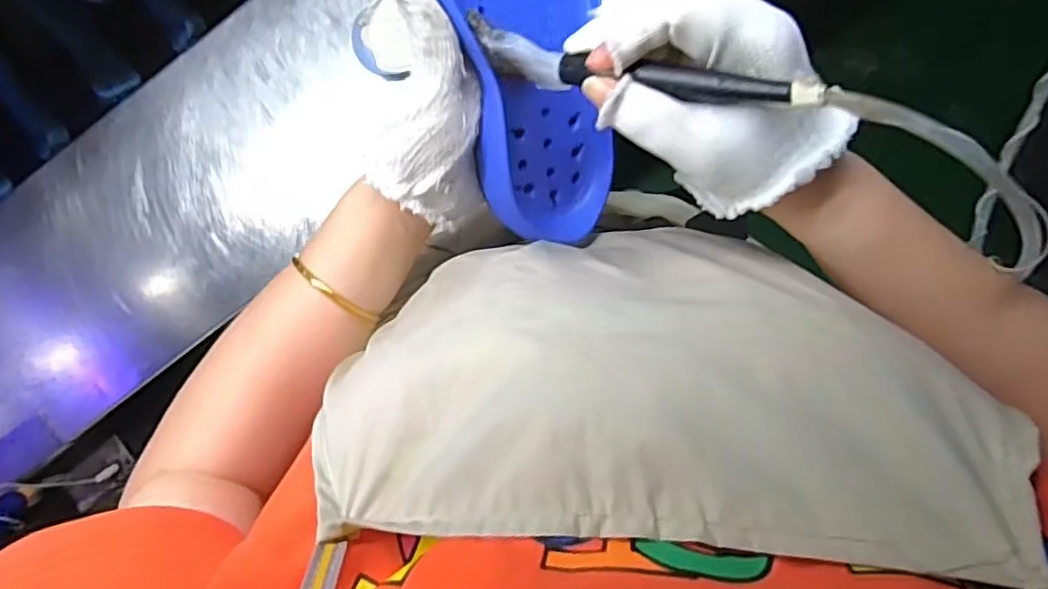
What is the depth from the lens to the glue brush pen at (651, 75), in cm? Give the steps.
Edge pixels: (470, 30), (825, 104)
Real span parallel to the image plane ~ 15.8 cm
Apparent span = sqrt((825 - 470)**2 + (104 - 30)**2) = 363 px
Focal length ~ 660 px
Distance from the camera = focal length * real span / apparent span = 660 * 15.8 / 363 = 28.7 cm
